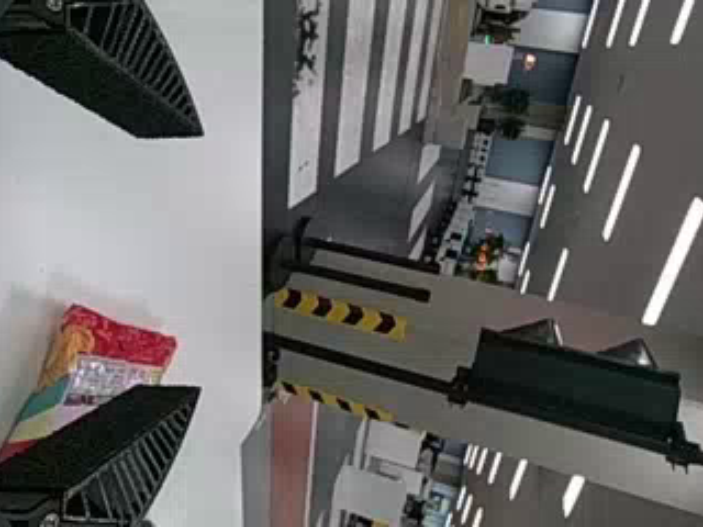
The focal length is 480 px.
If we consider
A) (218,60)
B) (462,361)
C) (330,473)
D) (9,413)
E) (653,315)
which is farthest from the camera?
(330,473)

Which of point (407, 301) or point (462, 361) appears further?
point (407, 301)

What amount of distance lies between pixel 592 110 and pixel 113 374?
10764 mm

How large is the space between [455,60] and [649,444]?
637.5cm

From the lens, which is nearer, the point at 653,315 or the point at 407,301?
the point at 407,301

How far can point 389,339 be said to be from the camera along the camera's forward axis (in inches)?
106.41

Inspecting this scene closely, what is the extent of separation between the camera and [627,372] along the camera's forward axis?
65.49 inches

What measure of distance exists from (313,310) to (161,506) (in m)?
2.081

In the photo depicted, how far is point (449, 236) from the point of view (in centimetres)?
1091.9

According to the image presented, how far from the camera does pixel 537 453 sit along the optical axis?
8.762 feet

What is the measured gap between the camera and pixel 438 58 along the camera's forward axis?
19.854 ft

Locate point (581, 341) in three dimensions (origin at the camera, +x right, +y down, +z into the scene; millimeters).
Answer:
(1324, 450, 2679)

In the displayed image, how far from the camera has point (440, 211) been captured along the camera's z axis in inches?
445.75

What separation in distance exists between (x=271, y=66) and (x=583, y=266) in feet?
20.588

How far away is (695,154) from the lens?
3.951m

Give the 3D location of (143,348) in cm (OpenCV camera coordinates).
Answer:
(-21.0, 8.6, 49.3)

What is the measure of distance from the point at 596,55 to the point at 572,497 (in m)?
9.503

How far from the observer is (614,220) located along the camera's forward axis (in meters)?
5.934

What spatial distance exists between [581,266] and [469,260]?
411.0cm

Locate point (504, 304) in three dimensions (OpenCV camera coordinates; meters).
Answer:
(0.982, 0.261, 3.015)

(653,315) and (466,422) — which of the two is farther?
(653,315)

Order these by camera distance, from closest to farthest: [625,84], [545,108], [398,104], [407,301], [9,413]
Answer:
[9,413], [407,301], [398,104], [625,84], [545,108]

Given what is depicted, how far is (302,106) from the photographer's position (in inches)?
102.54
